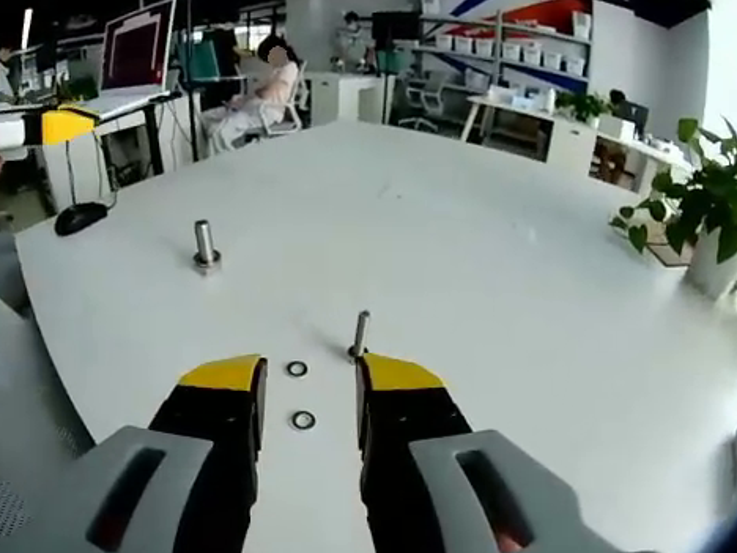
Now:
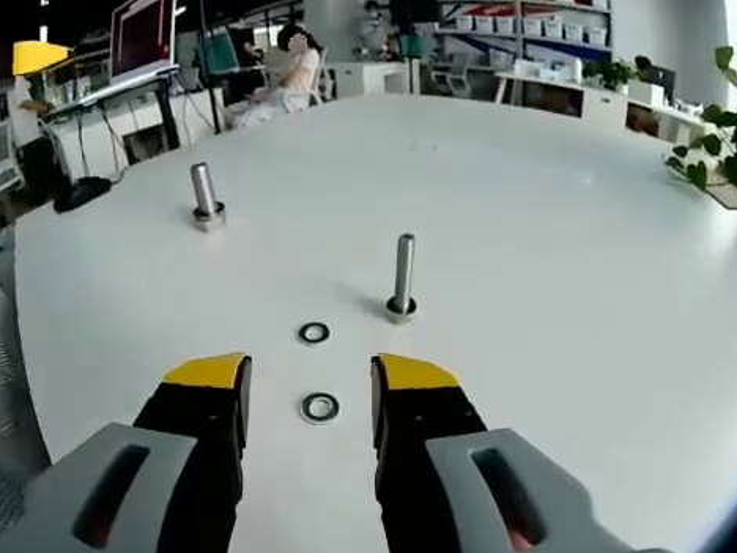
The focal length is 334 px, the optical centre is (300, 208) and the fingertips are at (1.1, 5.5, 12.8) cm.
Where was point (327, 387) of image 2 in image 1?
[307, 408]
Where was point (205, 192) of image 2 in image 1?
[205, 244]
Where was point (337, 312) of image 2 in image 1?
[313, 353]
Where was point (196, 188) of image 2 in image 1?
[197, 240]
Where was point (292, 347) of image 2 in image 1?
[280, 378]
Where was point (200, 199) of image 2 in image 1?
[201, 248]
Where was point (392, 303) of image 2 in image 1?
[352, 351]
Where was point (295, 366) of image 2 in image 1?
[283, 392]
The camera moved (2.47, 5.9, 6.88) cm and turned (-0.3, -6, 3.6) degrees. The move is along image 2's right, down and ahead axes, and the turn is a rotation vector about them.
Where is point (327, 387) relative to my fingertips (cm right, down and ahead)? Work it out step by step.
In image 1: (307, 408)
Lens distortion: significant, but it mostly cancels in the depth
Corrected for the turn = (307, 408) rotated by (0.3, 6, -3.6) degrees = (355, 406)
Disparity in x = 355 - 327 = 28 px
Pixels from centre = 355 - 300 = 55 px
Depth = (focal length * move right - pixels from centre * move ahead) / disparity = (334 * 2.47 - 55 * 6.88) / 28 = (824.98 - 378.4) / 28 = 446.58 / 28 = 15.9 cm
Right of the camera ≈ 1.4 cm
Down from the camera ≈ 9.5 cm
From the fingertips = (right, down, depth) - fingertips = (1.4, 9.5, 15.9) - (1.1, 5.5, 12.8) = (0.3, 4.0, 3.1) cm
Would closing now pinch that exact spot? no
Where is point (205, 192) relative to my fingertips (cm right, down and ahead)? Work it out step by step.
In image 1: (205, 244)
Lens distortion: small
Corrected for the turn = (205, 244) rotated by (0.3, 6, -3.6) degrees = (244, 246)
Disparity in y = 246 - 192 = 54 px
Pixels from centre = 246 - 208 = 38 px
Depth = (focal length * move down - pixels from centre * move ahead) / disparity = (334 * 5.9 - 38 * 6.88) / 54 = (1970.6 - 261.44) / 54 = 1709.16 / 54 = 31.7 cm
Right of the camera ≈ -9.2 cm
Down from the camera ≈ -1.6 cm
From the fingertips = (right, down, depth) - fingertips = (-9.2, -1.6, 31.7) - (1.1, 5.5, 12.8) = (-10.3, -7.1, 18.9) cm
Would closing now pinch that exact spot? no
